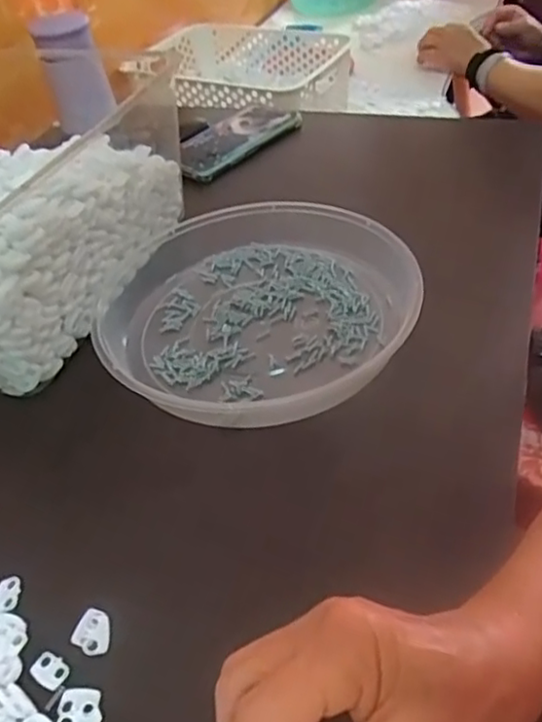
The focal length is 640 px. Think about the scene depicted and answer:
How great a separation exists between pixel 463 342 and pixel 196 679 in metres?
0.28

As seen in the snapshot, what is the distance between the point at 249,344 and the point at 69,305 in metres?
0.14

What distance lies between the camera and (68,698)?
0.32 metres

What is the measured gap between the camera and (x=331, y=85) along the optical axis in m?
1.00

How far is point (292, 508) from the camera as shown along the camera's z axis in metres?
0.37

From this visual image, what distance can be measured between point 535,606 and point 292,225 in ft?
1.26

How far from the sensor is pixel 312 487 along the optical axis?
1.243ft

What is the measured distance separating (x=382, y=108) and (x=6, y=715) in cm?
98.0

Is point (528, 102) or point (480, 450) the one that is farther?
point (528, 102)

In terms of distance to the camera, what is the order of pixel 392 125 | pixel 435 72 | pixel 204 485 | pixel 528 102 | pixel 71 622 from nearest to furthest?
pixel 71 622, pixel 204 485, pixel 392 125, pixel 528 102, pixel 435 72

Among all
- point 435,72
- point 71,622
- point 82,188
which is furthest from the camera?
point 435,72

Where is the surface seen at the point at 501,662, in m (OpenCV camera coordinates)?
(0.082, 0.106, 0.226)

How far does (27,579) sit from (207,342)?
0.652ft

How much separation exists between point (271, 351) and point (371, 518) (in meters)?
0.15

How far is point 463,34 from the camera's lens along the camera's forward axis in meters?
1.05

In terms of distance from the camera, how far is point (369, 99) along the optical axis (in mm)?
1042

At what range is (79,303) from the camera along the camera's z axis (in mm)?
488

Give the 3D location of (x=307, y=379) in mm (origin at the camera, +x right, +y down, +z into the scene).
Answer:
(26, 13, 448)

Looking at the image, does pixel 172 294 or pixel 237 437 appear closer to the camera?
pixel 237 437

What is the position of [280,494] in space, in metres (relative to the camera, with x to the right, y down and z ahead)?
(0.006, 0.078, 0.378)

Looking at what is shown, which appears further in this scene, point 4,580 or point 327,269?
point 327,269

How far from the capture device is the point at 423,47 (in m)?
1.07

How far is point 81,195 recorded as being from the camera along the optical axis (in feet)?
1.53
